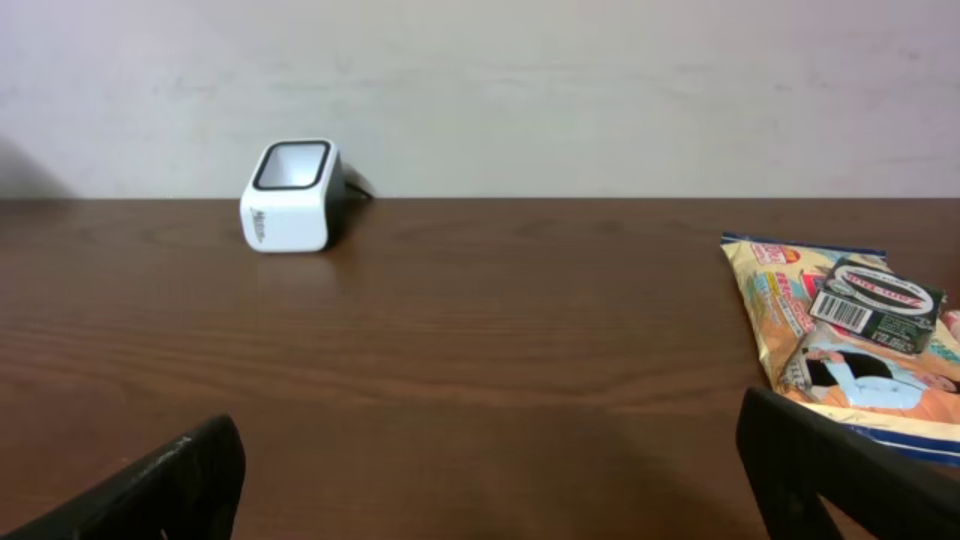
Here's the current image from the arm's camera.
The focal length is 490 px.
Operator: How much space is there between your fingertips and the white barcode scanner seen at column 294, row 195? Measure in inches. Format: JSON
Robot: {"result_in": 17.5}
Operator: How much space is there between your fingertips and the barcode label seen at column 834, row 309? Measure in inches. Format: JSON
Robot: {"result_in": 13.0}
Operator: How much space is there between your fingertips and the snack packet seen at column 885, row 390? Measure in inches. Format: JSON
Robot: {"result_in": 11.8}
